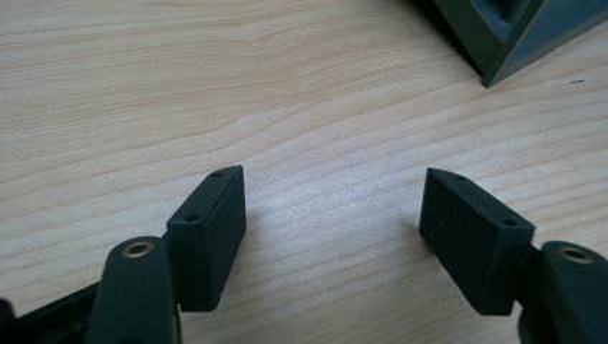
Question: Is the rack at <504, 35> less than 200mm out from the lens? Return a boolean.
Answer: True

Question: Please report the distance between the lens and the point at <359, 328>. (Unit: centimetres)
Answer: I'd say 9.2cm.

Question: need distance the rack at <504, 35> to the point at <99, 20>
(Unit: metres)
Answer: About 0.196m apart.

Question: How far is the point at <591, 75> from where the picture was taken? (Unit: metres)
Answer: I'd estimate 0.145m.

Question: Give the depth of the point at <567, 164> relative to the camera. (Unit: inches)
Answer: Around 4.8in.

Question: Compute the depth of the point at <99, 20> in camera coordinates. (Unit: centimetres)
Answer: About 16.3cm.

